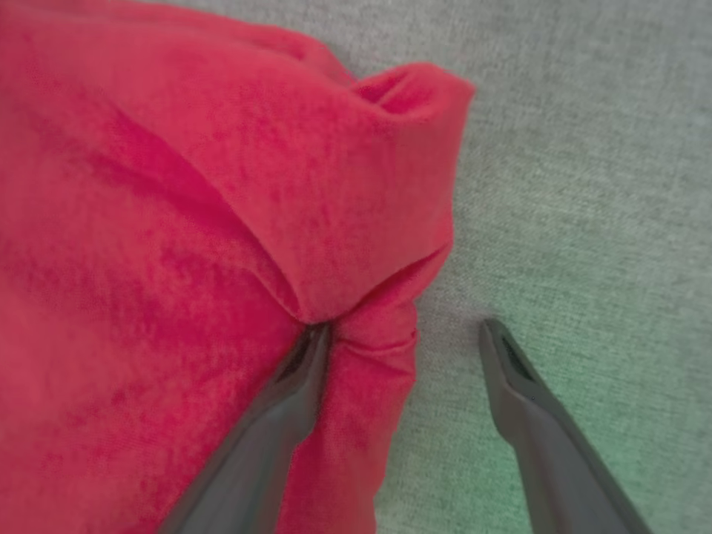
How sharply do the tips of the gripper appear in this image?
The tips of the gripper appear blurred and out of focus.
Are the camera and the faint green glow at (x=647, y=440) separated by more than 20 cm? Answer yes or no.
No.
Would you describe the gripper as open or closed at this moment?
The gripper is open, with a clear gap between its two fingers.
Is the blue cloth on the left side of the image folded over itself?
The cloth is red, not blue.
